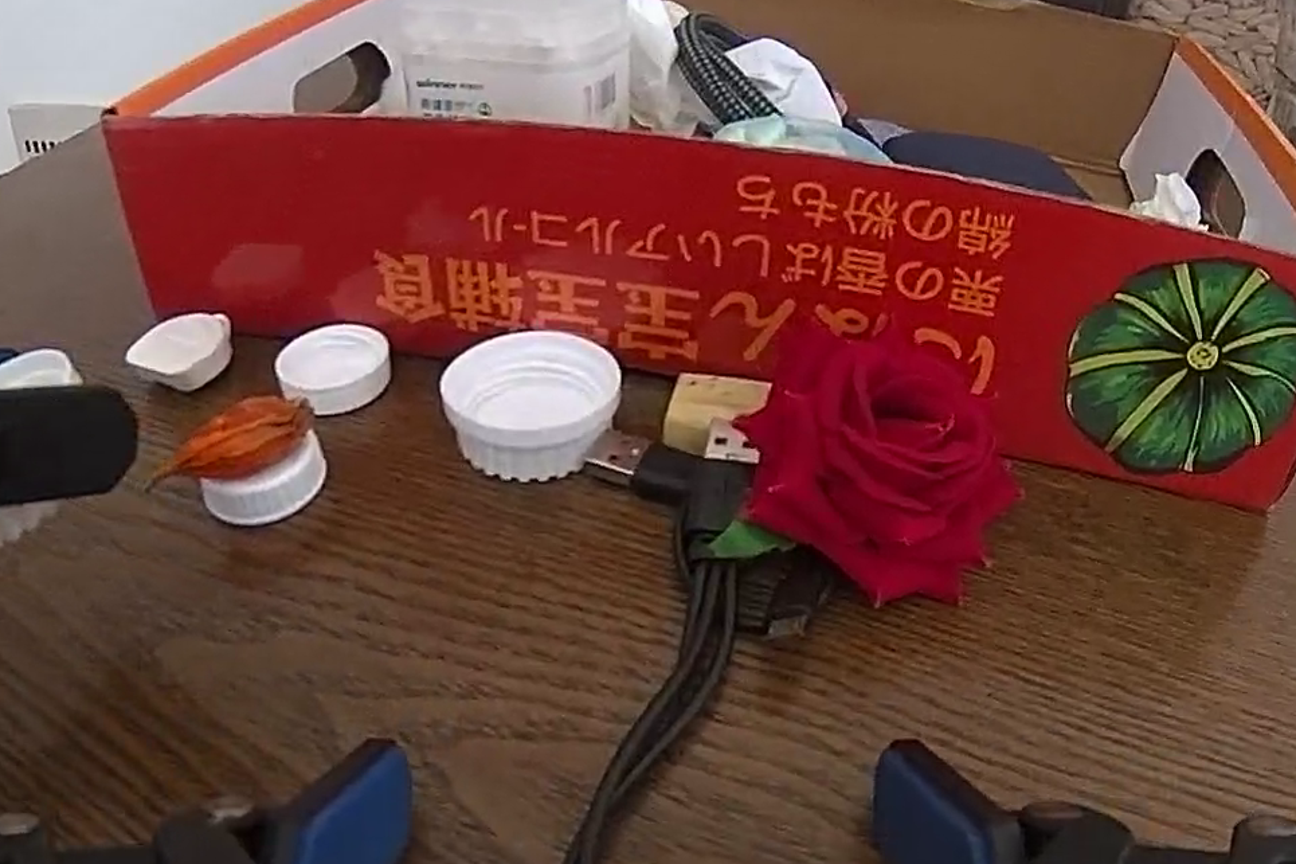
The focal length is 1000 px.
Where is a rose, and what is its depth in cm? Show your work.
Pixel: (883, 470)
Opposite edges: (822, 559), (940, 352)
Apparent size = sqrt((940 - 822)**2 + (559 - 352)**2) = 238 px
True size ~ 4.8 cm
Depth = focal length * true size / apparent size = 1000 * 4.8 / 238 = 20.2 cm
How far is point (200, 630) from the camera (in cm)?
19.2
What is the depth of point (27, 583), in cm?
20.2
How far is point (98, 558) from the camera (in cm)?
20.8
